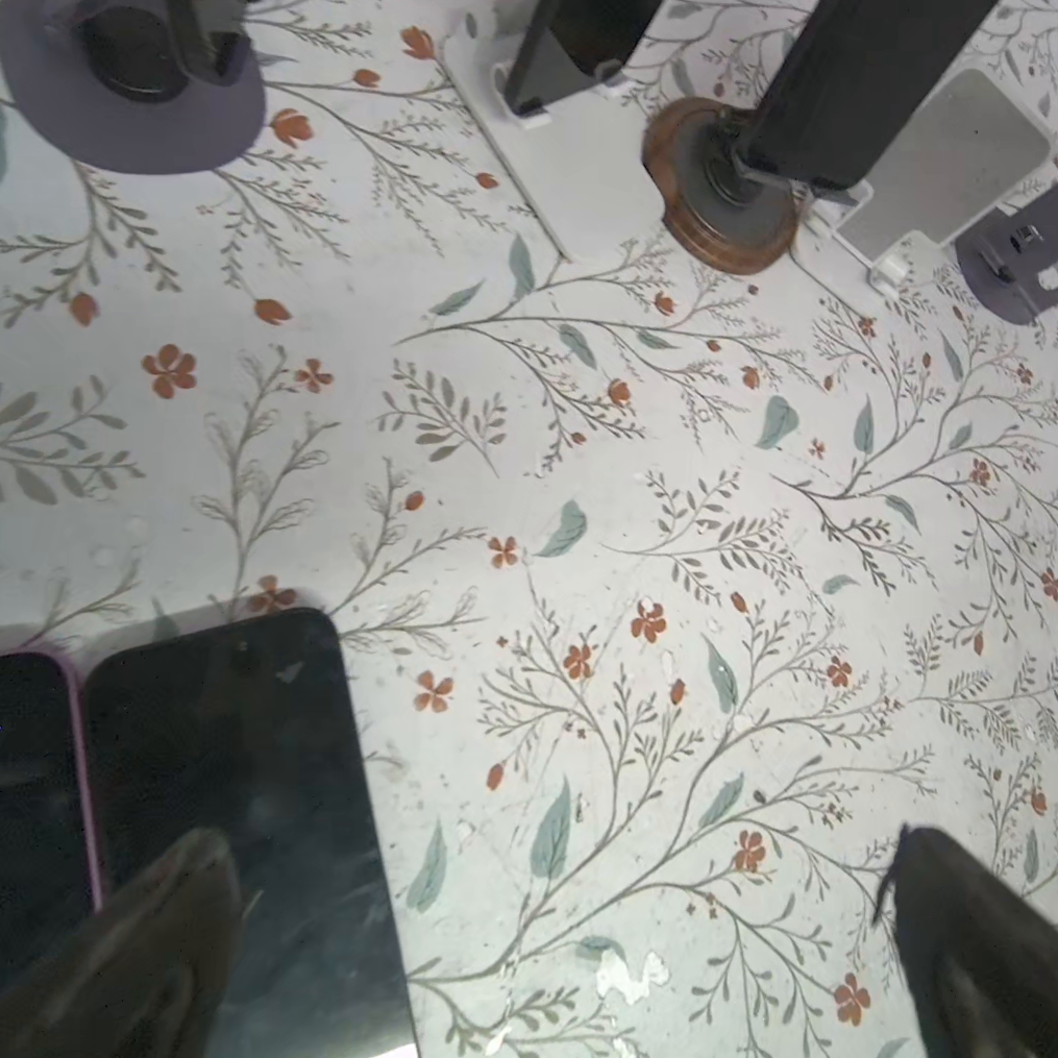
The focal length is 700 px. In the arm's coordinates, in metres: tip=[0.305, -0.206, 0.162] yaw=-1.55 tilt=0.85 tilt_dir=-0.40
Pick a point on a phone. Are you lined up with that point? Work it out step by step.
Phone: pixel (218, 717)
Where the gripper would land if it went straight down: (370, 772)
Error right in the picture ~ -0.046 m
Error up in the picture ~ 0.017 m
Picture right, in the arm's axes = (cos(yaw), sin(yaw)) = (cos(-1.55), sin(-1.55)) = (0.021, -1.000)
Picture up, in the arm's axes = (-sin(yaw), cos(yaw)) = (1.000, 0.021)
Move = error right * picture right + error up * picture up = -0.046 * (0.021, -1.000) + 0.017 * (1.000, 0.021) = (0.016, 0.046) m
Goal = tip + move = (0.305, -0.206) + (0.016, 0.046) = (0.321, -0.160) m
Length of the move = sqrt(0.016**2 + 0.046**2) = 0.049 m
Lined up (within 0.02 m)? 0.049 >= 0.02, so no
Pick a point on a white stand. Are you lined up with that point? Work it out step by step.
White stand: pixel (572, 161)
Where the gripper would land if it went straight down: (370, 772)
Error right in the picture ~ 0.073 m
Error up in the picture ~ 0.242 m
Picture right, in the arm's axes = (cos(yaw), sin(yaw)) = (cos(-1.55), sin(-1.55)) = (0.021, -1.000)
Picture up, in the arm's axes = (-sin(yaw), cos(yaw)) = (1.000, 0.021)
Move = error right * picture right + error up * picture up = 0.073 * (0.021, -1.000) + 0.242 * (1.000, 0.021) = (0.244, -0.068) m
Goal = tip + move = (0.305, -0.206) + (0.244, -0.068) = (0.549, -0.274) m
Length of the move = sqrt(0.244**2 + (-0.068)**2) = 0.253 m
Lined up (within 0.02 m)? 0.253 >= 0.02, so no
